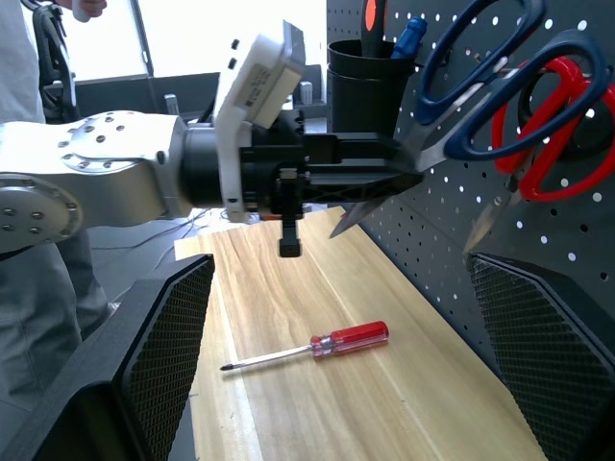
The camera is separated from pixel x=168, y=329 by 7 centimeters.
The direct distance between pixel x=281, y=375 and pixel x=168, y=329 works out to 33 centimeters.
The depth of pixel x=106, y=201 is 20 centimeters.
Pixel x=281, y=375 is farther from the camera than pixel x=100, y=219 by 16 centimeters.
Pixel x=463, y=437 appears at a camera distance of 32 centimeters.
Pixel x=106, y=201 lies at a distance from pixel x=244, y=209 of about 7 centimeters.
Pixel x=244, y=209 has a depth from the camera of 21 centimeters.
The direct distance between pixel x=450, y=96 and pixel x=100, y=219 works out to 20 centimeters.
